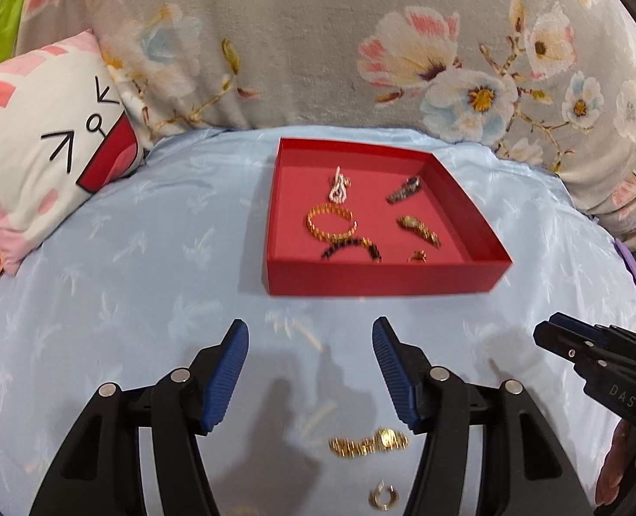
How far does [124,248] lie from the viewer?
0.805ft

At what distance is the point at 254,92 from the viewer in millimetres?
402

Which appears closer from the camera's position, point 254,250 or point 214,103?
point 254,250

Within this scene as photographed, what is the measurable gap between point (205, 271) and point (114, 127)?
1.162 feet

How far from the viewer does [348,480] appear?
0.417ft

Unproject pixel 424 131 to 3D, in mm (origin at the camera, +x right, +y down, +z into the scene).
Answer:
(223, -260, 480)

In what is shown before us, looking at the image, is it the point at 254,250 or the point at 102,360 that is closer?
the point at 102,360

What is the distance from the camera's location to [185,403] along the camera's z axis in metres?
0.063

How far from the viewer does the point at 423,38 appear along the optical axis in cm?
30.9

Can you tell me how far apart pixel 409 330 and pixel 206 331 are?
0.170 meters

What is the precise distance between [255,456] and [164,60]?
22.25 inches

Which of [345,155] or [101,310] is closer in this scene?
[101,310]

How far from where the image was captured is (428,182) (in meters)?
0.394

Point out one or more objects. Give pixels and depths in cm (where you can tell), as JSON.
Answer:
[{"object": "red tray", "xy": [377, 279], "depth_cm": 21.8}, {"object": "gold chain", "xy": [368, 442]}]

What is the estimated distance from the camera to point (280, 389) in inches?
6.77

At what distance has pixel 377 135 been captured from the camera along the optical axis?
459mm

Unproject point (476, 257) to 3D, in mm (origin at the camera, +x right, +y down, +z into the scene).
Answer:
(191, 0, 281)

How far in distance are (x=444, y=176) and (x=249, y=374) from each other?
357mm
